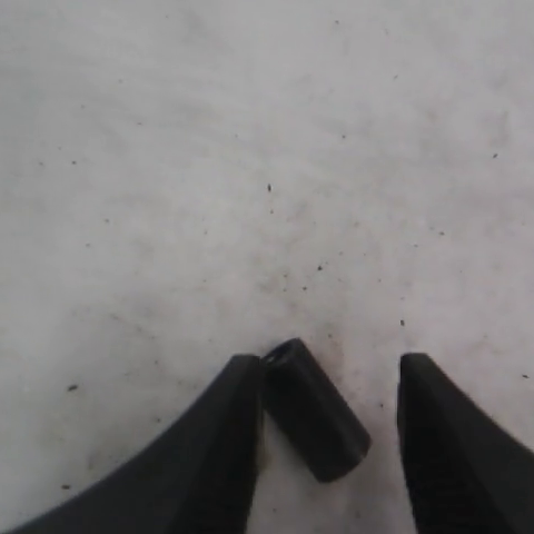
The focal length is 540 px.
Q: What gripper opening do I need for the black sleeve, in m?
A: 0.017
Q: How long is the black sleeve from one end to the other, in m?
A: 0.036
